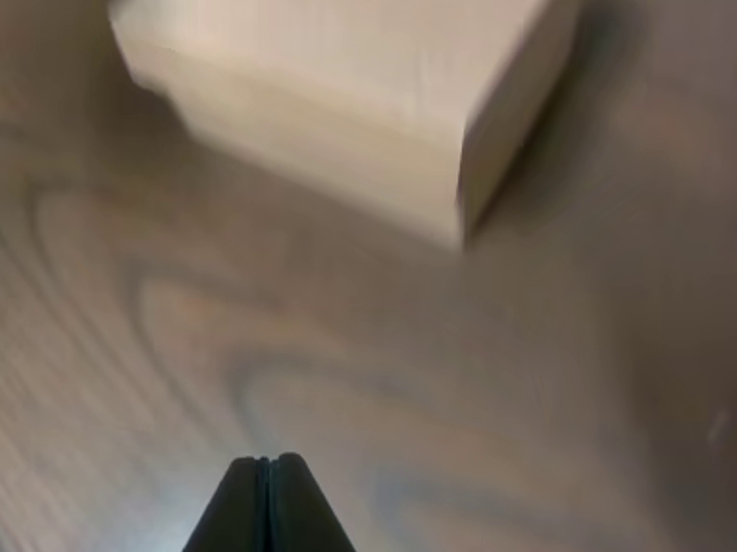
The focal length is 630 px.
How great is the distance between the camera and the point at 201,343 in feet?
1.12

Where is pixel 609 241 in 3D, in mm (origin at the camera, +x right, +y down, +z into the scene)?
(119, -18, 335)

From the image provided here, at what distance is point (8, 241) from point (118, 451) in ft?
0.57

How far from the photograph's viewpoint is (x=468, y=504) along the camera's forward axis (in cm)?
29.2

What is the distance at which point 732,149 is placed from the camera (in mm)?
347

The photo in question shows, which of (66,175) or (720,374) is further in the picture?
(66,175)

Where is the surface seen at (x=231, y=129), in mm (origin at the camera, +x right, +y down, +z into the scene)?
(-81, -86, 359)

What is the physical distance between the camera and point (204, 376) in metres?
0.33

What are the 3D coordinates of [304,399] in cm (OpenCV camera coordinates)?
(-3.3, 6.3, 32.1)

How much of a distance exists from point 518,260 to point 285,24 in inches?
6.53

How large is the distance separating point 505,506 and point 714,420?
0.10 m

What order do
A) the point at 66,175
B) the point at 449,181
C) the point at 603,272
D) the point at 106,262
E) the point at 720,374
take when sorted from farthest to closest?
the point at 66,175
the point at 106,262
the point at 603,272
the point at 720,374
the point at 449,181

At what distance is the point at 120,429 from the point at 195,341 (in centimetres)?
6.3

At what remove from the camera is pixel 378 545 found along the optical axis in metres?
0.29

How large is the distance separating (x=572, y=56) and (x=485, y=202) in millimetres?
112

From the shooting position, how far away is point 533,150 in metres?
0.36

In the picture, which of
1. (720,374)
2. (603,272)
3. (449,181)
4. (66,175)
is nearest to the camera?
(449,181)

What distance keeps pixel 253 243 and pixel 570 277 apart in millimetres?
171

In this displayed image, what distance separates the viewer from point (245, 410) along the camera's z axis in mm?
322

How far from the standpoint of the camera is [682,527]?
0.28 meters

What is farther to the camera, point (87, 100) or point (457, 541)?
point (87, 100)

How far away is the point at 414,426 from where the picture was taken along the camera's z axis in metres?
0.31

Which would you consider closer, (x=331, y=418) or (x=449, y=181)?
(x=449, y=181)
